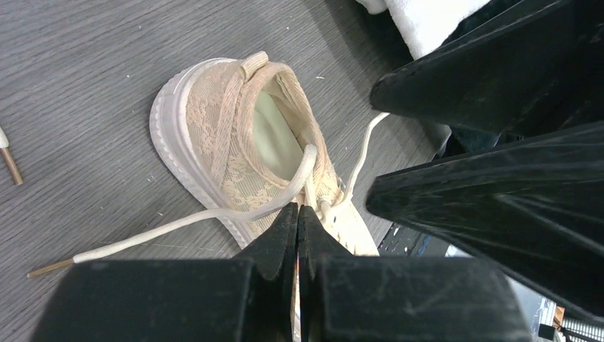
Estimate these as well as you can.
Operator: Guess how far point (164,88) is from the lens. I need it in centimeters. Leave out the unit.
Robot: 17.7
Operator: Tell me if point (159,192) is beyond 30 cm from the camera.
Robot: no
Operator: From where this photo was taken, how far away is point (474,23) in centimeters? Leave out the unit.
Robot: 26.3
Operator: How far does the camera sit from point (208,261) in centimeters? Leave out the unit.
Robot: 3.4
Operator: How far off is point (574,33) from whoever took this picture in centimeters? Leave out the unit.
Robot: 11.0
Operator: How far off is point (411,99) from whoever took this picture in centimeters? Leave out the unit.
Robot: 13.3
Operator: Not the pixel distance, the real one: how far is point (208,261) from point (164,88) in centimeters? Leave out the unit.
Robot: 17.0
